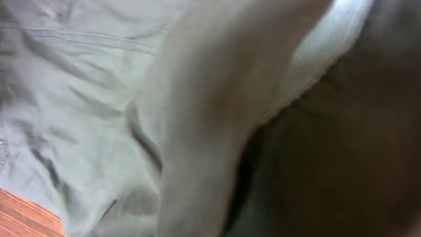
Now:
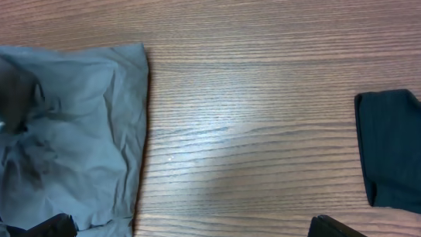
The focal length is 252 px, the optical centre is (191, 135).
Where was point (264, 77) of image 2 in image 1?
out of view
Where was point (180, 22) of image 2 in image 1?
out of view
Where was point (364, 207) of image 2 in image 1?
out of view
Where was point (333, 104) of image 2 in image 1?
out of view
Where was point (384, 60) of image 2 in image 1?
out of view
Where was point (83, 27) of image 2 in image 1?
out of view
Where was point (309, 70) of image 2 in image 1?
out of view
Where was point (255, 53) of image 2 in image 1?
out of view
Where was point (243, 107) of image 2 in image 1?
out of view
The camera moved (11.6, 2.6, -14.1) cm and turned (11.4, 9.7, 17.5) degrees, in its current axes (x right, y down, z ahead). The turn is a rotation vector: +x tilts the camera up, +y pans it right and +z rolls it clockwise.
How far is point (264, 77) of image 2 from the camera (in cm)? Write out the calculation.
Same point in image 1: out of view, so can't triangulate
Estimated depth ≈ 34.3 cm
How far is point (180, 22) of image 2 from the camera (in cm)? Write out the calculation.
Same point in image 1: out of view, so can't triangulate
Estimated depth ≈ 35.9 cm
